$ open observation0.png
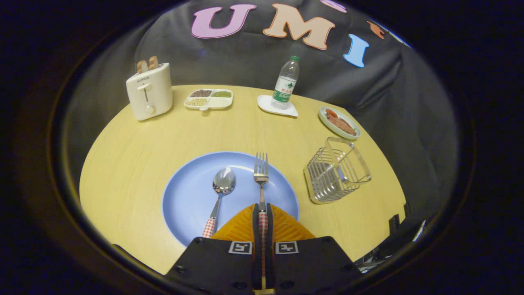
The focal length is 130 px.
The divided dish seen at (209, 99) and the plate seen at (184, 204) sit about 0.362 m from each other.
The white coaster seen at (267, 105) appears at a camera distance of 0.456 m.
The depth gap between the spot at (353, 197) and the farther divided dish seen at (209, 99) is 0.118 m.
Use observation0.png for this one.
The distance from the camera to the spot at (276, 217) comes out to 0.114 m.
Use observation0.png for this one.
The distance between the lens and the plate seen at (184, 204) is 0.169 m.
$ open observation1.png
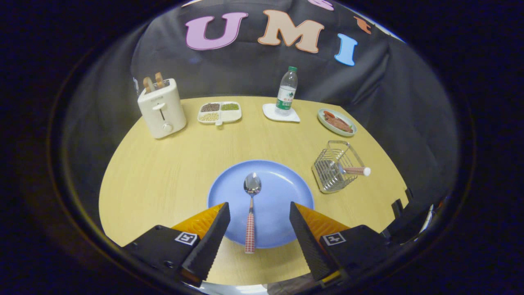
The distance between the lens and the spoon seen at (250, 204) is 0.238 m.
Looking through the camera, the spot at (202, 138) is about 0.363 m away.
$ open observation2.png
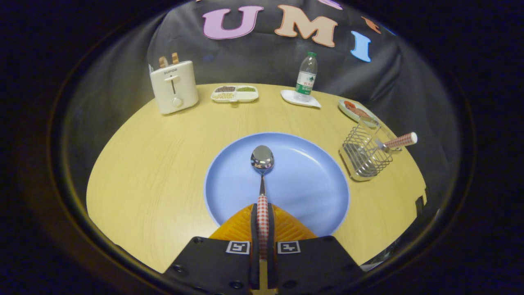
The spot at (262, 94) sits 0.466 m from the camera.
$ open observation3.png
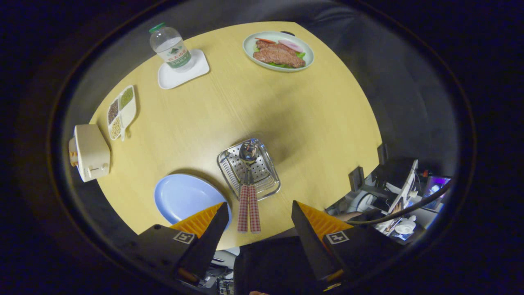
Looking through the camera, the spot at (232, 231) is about 0.307 m away.
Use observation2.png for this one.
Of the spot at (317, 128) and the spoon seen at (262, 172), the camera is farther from the spot at (317, 128).
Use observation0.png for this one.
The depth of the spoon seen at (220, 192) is 0.198 m.
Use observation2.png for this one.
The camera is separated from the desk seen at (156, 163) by 0.191 m.
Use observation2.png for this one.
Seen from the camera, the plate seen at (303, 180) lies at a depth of 0.201 m.
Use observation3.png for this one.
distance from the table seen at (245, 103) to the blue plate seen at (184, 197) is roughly 0.298 m
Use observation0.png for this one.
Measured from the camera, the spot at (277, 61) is 0.496 m away.
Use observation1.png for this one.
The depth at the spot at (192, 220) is 0.094 m.
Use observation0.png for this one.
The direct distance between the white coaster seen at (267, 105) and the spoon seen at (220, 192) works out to 0.380 m.
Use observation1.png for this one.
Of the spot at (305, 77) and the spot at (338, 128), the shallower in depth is the spot at (338, 128).
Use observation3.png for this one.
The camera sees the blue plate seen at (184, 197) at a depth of 0.271 m.
